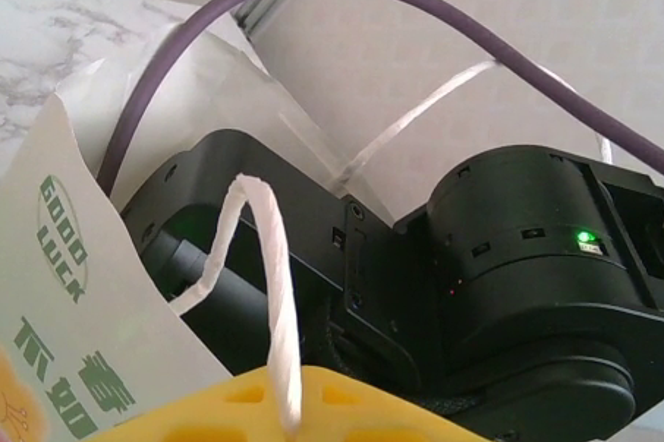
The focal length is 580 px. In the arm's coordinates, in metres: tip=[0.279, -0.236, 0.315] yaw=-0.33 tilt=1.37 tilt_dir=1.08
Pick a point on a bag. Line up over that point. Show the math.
Bag: pixel (43, 354)
Going straight down, the gripper lands: below the picture
Gap right in the picture ≈ -0.016 m
Gap up in the picture ≈ 0.058 m
Picture right, in the arm's axes = (cos(yaw), sin(yaw)) = (cos(-0.33), sin(-0.33)) = (0.946, -0.324)
Picture up, in the arm's axes = (-sin(yaw), cos(yaw)) = (0.324, 0.946)
Move = gap right * picture right + gap up * picture up = -0.016 * (0.946, -0.324) + 0.058 * (0.324, 0.946) = (0.004, 0.060) m
Target = tip + move = (0.279, -0.236) + (0.004, 0.060) = (0.283, -0.176) m
Distance to move = sqrt(0.004^2 + 0.060^2) = 0.060 m
Lined up to begin with (within 0.02 m)? 0.060 >= 0.02, so no
